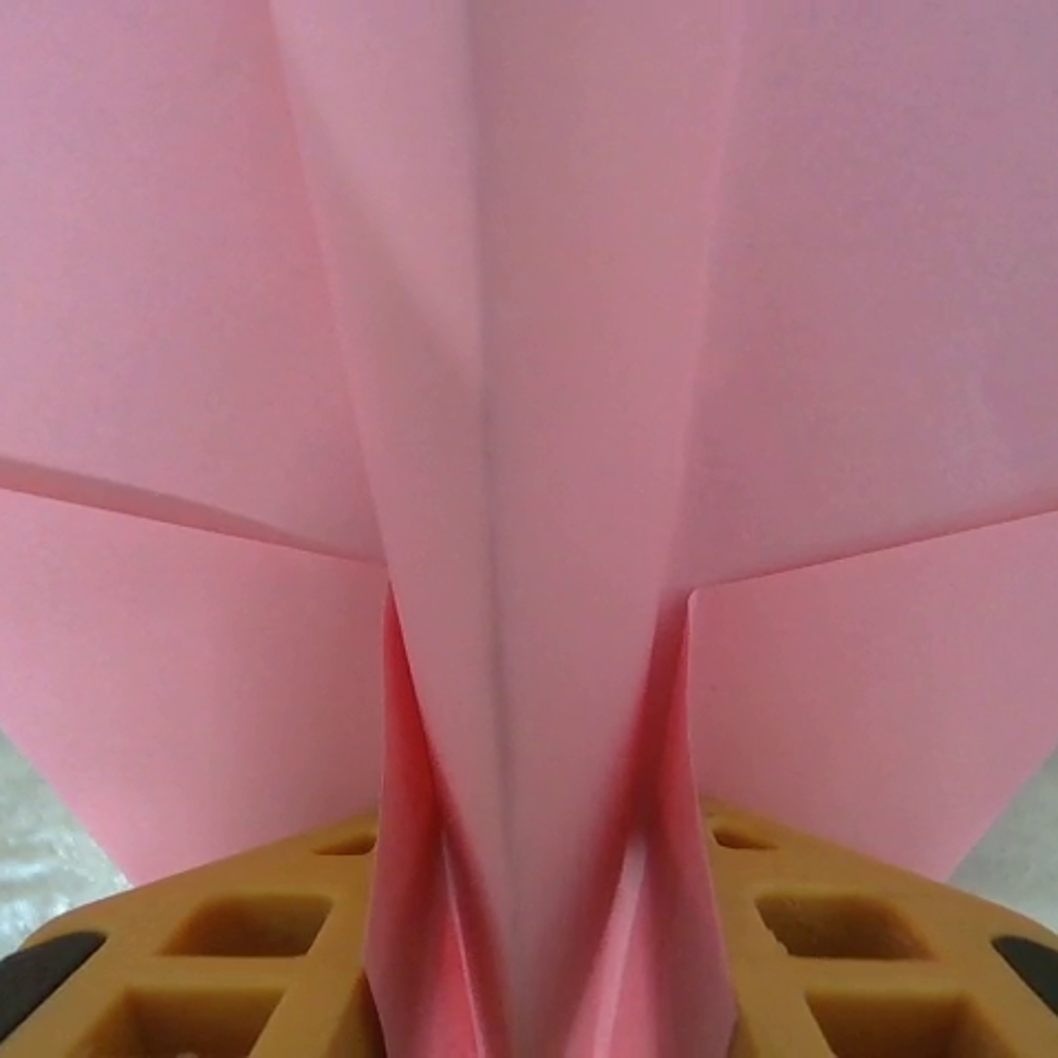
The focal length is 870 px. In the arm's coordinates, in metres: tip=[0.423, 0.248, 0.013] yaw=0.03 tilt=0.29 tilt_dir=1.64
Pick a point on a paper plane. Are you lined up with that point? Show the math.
Paper plane: pixel (547, 329)
Going straight down, the gripper lands at: (547, 836)
Offset right in the picture ~ 0.001 m
Offset up in the picture ~ 0.054 m
Picture right, in the arm's axes = (cos(yaw), sin(yaw)) = (cos(0.03), sin(0.03)) = (1.000, 0.030)
Picture up, in the arm's axes = (-sin(yaw), cos(yaw)) = (-0.030, 1.000)
Move = offset right * picture right + offset up * picture up = 0.001 * (1.000, 0.030) + 0.054 * (-0.030, 1.000) = (-0.001, 0.054) m
New position = tip + move = (0.423, 0.248) + (-0.001, 0.054) = (0.422, 0.302) m
Length of the move = sqrt((-0.001)**2 + 0.054**2) = 0.054 m
Lined up (within 0.02 m)? 0.054 >= 0.02, so no
